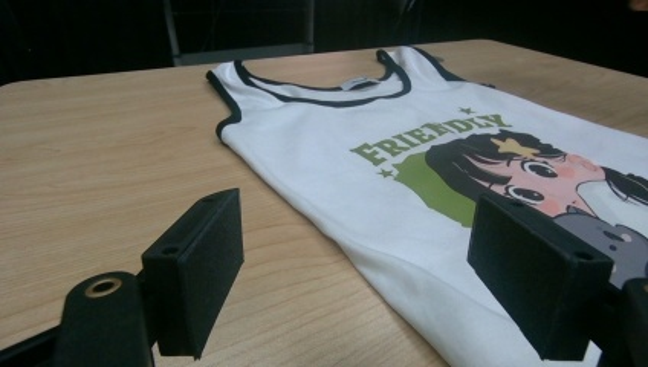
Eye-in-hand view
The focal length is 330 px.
Question: Tell me the distance from the camera to pixel [260, 274]. (Unit: cm)
Answer: Somewhere near 16.3 cm.

Question: what depth is pixel [442, 265] at
(Unit: cm)
Answer: The depth is 16.6 cm.

Question: Work out which of pixel [448, 217] and pixel [450, 130] is closer to the camera.
Answer: Pixel [448, 217], by the look of it.

Question: Depth to pixel [178, 60], please. (Unit: cm)
Answer: I'd say 165.3 cm.

Question: Compare pixel [479, 350] with pixel [344, 146]: which one is closer to the camera?
Answer: Closer: pixel [479, 350]

Question: For the log: distance between pixel [178, 60] and pixel [479, 350]? (Unit: cm)
Answer: It's about 184.7 cm.

